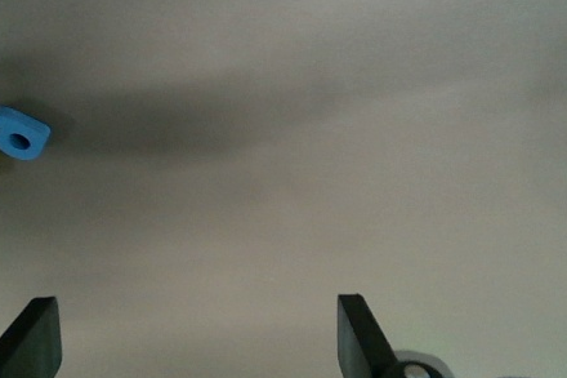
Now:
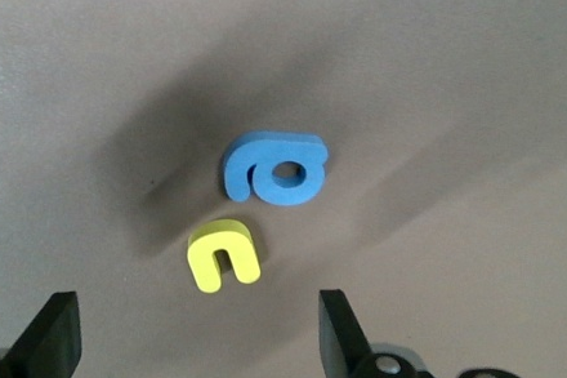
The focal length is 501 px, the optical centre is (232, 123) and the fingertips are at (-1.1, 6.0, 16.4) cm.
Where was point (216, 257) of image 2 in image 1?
out of view
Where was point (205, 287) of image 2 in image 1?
out of view
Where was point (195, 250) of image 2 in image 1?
out of view
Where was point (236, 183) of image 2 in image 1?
out of view
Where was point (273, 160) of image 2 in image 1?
[11, 130]
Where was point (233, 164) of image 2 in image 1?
out of view
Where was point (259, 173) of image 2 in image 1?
[0, 133]
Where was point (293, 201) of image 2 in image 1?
[18, 157]
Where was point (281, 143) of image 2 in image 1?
[20, 123]
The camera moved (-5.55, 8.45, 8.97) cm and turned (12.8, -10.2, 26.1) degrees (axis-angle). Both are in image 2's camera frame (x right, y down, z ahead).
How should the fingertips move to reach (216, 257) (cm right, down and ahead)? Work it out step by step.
In image 1: out of view, so can't triangulate
Estimated depth ≈ 18.3 cm
Right of the camera = (x - centre x) × depth / focal length = (216 - 232) × 18.3 / 501 = -0.6 cm
Down from the camera = (y - centre y) × depth / focal length = (257 - 123) × 18.3 / 501 = 4.9 cm
From the fingertips = (right, down, depth) - fingertips = (-0.6, 4.9, 18.3) - (-1.1, 6.0, 16.4) = (0.5, -1.1, 1.9) cm
Is that point where the fingertips would close? no
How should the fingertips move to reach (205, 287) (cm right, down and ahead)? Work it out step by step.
In image 1: out of view, so can't triangulate
Estimated depth ≈ 17.9 cm
Right of the camera = (x - centre x) × depth / focal length = (205 - 232) × 17.9 / 501 = -1.0 cm
Down from the camera = (y - centre y) × depth / focal length = (287 - 123) × 17.9 / 501 = 5.9 cm
From the fingertips = (right, down, depth) - fingertips = (-1.0, 5.9, 17.9) - (-1.1, 6.0, 16.4) = (0.1, -0.1, 1.5) cm
Is that point where the fingertips would close? no
